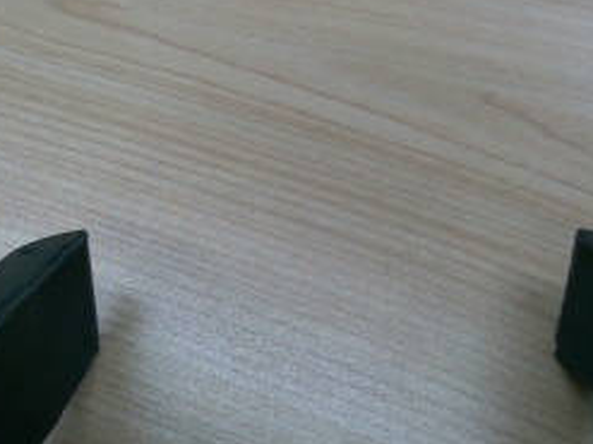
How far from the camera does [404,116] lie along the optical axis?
12.4cm

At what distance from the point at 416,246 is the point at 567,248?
0.03 meters

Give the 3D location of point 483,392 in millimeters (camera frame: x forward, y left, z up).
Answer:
(95, -34, -31)

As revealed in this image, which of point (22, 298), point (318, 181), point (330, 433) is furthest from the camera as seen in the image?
point (318, 181)

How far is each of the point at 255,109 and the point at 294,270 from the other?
42 mm

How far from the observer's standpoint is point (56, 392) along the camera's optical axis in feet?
0.24

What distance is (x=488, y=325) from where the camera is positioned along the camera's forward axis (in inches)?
3.98

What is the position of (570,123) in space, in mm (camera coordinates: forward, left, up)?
(123, -64, 23)

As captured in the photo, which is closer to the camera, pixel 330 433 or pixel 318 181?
pixel 330 433

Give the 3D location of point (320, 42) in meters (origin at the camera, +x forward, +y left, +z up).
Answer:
(0.134, -0.006, 0.046)

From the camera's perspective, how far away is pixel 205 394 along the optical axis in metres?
0.09

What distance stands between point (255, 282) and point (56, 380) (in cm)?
4.2

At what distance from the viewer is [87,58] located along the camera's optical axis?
0.13 meters

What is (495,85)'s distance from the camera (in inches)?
5.05

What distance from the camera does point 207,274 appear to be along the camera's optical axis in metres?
0.10

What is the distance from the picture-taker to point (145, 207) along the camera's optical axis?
0.365 feet

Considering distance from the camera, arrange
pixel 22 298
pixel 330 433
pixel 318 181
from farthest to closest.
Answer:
pixel 318 181 → pixel 330 433 → pixel 22 298

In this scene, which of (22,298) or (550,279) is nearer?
(22,298)

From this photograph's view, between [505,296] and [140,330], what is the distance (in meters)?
0.07

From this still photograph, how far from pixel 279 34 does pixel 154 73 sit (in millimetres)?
34

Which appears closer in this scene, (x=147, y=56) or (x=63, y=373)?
(x=63, y=373)

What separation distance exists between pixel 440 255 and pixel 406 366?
0.02 meters

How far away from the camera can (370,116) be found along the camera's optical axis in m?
0.12
